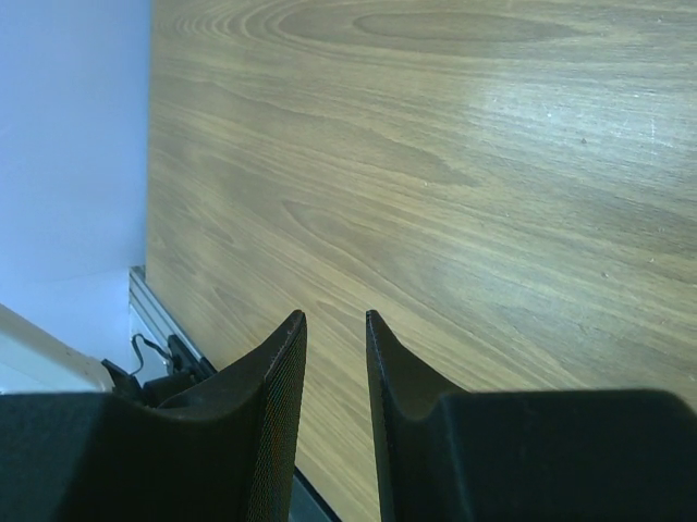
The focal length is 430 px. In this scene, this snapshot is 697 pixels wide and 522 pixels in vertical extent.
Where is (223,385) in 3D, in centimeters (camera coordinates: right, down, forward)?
(-2.5, 2.4, 8.4)

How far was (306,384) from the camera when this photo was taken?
1.285 ft

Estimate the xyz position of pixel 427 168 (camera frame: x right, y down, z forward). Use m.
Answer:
(0.048, -0.060, 0.267)

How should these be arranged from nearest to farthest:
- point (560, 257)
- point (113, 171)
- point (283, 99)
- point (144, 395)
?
point (560, 257)
point (283, 99)
point (144, 395)
point (113, 171)

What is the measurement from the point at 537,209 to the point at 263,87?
27.8 cm

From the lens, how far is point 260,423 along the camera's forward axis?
77mm

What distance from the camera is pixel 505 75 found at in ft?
0.73

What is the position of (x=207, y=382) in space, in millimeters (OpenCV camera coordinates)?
(-29, 24, 87)

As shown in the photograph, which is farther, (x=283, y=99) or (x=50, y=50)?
(x=50, y=50)

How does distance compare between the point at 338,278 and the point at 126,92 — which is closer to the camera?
the point at 338,278

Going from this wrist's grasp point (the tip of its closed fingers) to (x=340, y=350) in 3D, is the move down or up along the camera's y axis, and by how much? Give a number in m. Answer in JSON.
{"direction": "down", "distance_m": 0.052}

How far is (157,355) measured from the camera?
25.76 inches

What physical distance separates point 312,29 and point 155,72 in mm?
347

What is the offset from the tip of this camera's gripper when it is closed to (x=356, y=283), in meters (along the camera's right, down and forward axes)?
(0.010, -0.004, 0.177)

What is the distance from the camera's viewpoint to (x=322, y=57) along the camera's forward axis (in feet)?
1.07

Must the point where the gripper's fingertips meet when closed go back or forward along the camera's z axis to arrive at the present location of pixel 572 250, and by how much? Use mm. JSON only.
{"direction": "forward", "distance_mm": 60}

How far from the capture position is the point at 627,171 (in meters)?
0.19

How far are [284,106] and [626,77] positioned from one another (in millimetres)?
261

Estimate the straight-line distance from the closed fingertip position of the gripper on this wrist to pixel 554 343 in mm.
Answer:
135

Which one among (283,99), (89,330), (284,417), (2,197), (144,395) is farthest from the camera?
(89,330)

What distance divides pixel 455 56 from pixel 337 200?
133 mm

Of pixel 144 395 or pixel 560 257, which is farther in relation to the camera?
pixel 144 395

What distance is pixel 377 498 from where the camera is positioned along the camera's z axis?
33.8cm

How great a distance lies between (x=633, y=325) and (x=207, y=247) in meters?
0.44

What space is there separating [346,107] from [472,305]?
0.17 m

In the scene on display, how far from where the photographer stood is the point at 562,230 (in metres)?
0.21

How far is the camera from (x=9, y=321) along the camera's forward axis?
374 mm
